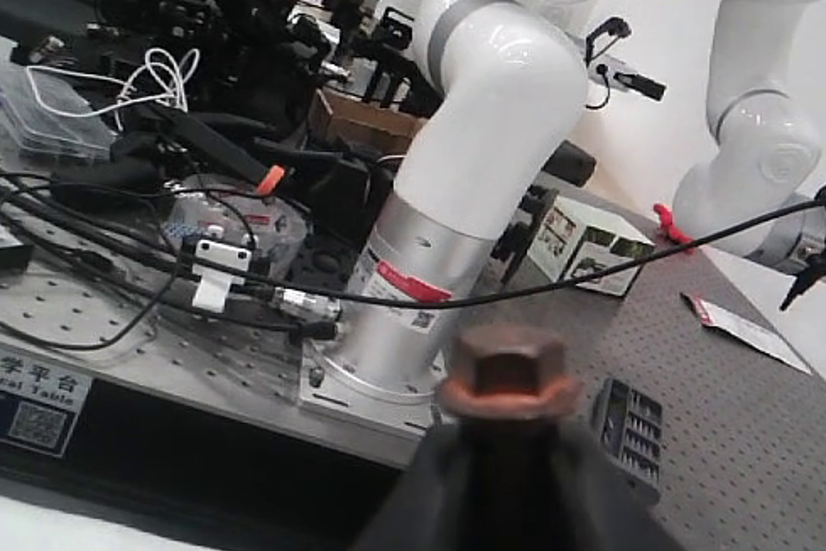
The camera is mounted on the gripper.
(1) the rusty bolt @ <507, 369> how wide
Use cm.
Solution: Around 1.6 centimeters across.
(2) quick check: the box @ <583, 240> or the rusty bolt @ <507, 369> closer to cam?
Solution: Should be the rusty bolt.
